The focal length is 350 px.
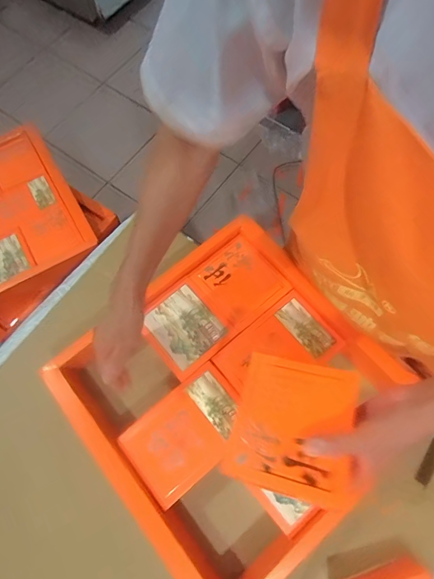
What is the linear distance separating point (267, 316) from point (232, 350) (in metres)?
0.07

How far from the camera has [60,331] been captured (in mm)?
588

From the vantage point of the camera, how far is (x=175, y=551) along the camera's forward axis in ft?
1.40

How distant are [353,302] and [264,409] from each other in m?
0.15

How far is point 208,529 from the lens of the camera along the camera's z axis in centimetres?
47.4

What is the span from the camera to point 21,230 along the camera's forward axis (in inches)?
32.00

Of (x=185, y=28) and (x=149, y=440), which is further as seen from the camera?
(x=149, y=440)

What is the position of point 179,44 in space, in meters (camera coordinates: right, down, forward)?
(-0.027, -0.177, 0.262)

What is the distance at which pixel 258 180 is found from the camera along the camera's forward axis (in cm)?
150.9

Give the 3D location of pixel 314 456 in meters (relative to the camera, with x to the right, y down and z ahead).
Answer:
(0.090, 0.154, 0.318)

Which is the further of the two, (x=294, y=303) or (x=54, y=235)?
(x=54, y=235)

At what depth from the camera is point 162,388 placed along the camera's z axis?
1.813ft

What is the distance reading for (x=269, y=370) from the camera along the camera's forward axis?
37.2 cm

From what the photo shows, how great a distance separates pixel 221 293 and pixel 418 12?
42.5 cm

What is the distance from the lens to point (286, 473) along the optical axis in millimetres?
317

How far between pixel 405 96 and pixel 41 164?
0.95 metres

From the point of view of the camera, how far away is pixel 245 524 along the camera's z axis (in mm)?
481

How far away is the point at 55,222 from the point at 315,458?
0.76 meters

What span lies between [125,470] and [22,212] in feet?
2.12

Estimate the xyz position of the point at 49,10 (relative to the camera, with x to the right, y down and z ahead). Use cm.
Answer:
(-82.1, -136.7, 178.7)

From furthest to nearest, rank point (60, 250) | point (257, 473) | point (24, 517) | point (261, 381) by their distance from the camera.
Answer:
point (60, 250) → point (24, 517) → point (261, 381) → point (257, 473)

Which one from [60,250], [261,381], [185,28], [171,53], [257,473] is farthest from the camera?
[60,250]

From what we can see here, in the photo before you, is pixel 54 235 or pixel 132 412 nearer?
pixel 132 412
